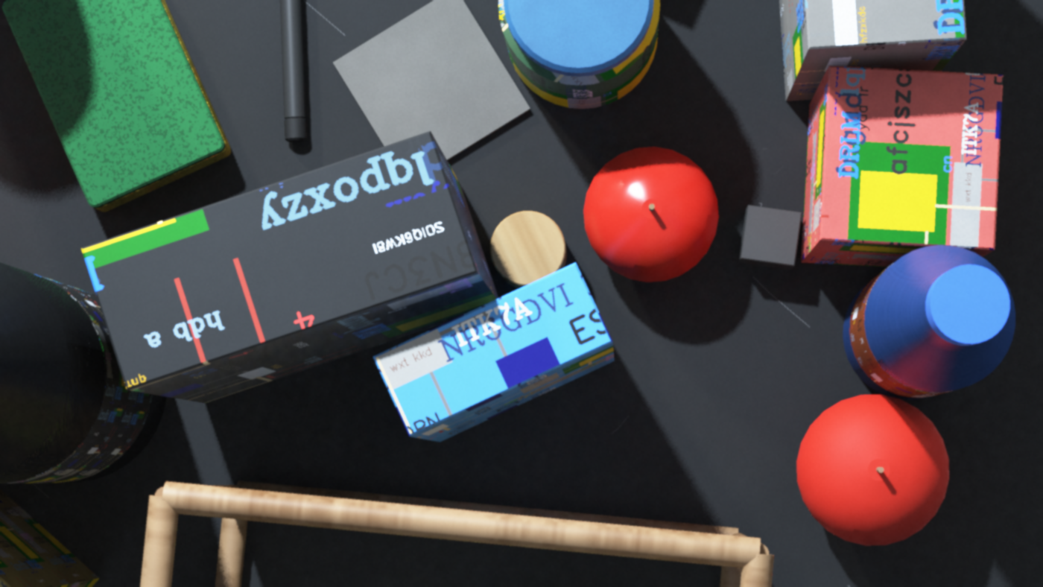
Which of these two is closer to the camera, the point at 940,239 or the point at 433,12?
the point at 940,239

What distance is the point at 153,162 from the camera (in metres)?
1.285

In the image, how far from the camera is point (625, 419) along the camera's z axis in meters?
1.296

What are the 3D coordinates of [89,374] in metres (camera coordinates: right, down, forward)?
(-0.171, 0.032, 1.116)

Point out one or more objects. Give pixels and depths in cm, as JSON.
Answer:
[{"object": "sponge", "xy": [118, 93], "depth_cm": 128.8}, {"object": "cylinder", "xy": [527, 248], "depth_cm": 127.0}]

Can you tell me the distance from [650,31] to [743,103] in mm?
99

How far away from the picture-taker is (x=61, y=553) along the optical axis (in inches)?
50.39

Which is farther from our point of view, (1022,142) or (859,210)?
(1022,142)

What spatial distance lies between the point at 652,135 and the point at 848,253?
0.401 feet

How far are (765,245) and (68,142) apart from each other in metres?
0.322

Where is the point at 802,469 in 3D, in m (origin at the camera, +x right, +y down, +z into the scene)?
(0.125, 0.078, 1.249)

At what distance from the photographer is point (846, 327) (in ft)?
4.181

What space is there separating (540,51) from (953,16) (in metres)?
0.179

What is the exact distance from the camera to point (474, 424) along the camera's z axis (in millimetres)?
1289

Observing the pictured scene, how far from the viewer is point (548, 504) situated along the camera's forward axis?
1.294 meters

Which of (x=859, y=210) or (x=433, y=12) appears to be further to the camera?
(x=433, y=12)

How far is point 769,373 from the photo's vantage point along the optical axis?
4.248ft

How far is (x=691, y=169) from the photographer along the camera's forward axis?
4.129ft
